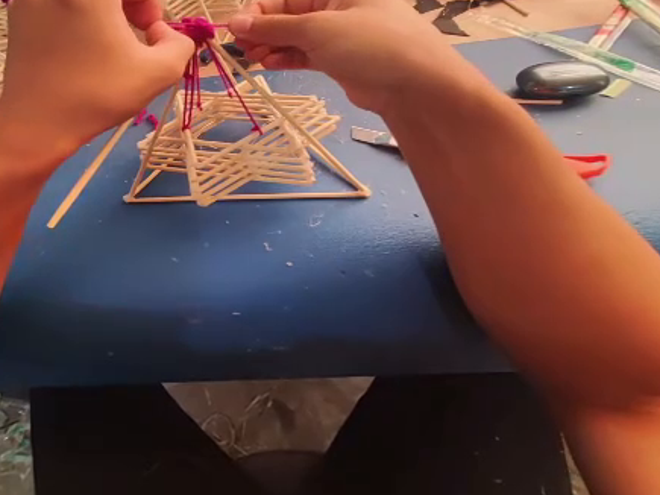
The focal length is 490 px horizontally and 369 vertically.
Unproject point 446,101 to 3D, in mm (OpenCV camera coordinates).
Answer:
(56, -95, 251)

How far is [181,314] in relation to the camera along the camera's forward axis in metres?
0.354

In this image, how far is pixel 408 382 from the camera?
2.063 ft

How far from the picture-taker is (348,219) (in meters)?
0.368

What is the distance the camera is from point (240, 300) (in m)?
0.350

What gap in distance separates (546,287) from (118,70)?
0.842ft

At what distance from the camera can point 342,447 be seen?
62.3 centimetres

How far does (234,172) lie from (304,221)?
0.069 m

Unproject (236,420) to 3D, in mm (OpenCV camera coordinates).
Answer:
(-201, 456, 1095)

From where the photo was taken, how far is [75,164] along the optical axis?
0.398 metres

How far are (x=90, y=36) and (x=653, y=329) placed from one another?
32.3cm

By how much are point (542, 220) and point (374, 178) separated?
136 mm

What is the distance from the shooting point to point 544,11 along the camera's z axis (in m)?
0.532

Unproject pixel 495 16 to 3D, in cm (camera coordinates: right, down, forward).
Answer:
(17.0, -31.7, 52.4)

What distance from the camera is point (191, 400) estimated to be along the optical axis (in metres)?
1.137

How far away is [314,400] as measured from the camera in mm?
1127

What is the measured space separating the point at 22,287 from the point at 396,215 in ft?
0.989
